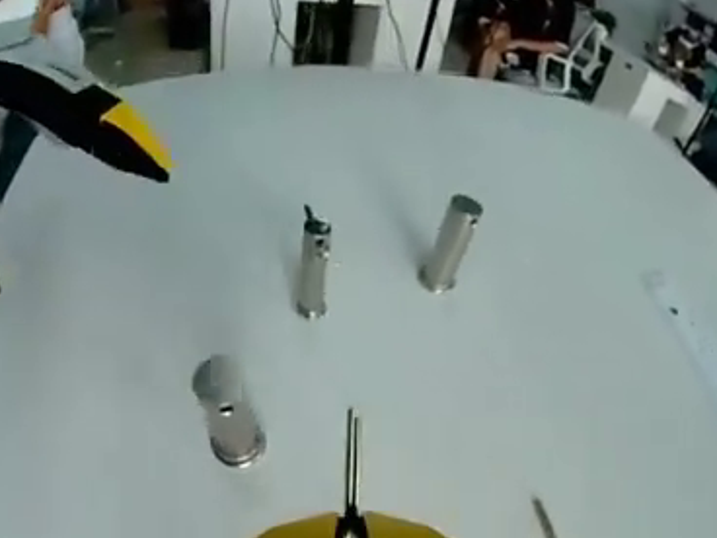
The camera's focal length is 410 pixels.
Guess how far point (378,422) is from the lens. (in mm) 196 mm
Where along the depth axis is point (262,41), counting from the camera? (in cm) 170.5 cm
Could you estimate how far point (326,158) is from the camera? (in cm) 35.6 cm
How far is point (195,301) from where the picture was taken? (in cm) 23.0 cm
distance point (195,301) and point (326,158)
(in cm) 18.4 cm
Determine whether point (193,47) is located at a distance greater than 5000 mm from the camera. No
